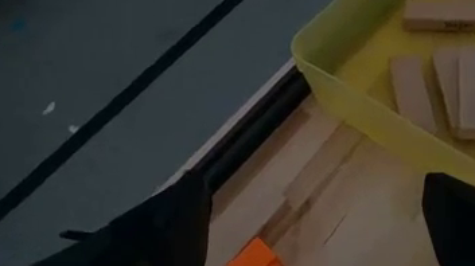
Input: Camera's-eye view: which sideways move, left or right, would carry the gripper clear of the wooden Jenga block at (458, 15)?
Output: Left.
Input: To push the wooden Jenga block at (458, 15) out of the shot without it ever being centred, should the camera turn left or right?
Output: Left.
